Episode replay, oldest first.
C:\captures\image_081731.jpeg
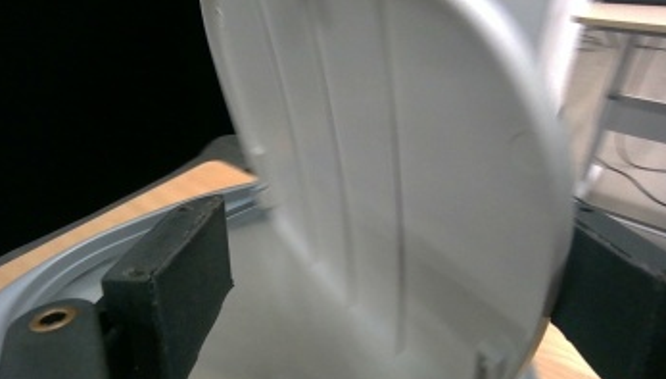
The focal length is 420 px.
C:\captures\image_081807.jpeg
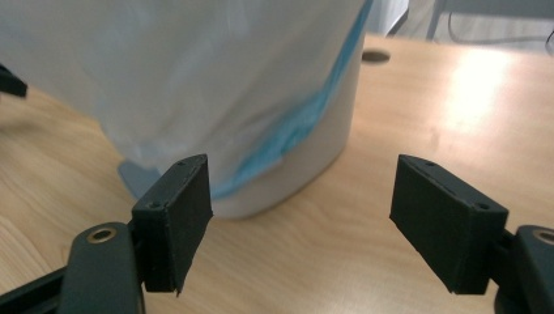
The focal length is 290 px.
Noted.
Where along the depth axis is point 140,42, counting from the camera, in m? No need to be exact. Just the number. 0.1
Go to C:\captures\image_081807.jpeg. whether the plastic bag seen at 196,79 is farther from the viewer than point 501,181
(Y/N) N
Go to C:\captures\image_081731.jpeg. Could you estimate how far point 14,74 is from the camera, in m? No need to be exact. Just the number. 1.0
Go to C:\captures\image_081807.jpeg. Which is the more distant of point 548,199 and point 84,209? point 84,209
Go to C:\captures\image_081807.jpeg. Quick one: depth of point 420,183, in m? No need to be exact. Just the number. 0.1
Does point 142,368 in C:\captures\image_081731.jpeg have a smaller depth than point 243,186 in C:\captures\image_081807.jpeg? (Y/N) Y
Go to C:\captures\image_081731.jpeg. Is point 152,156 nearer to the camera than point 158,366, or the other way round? point 158,366
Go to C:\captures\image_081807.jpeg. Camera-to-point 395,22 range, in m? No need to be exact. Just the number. 2.0
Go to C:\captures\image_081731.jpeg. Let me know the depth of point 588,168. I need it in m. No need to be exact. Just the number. 1.7
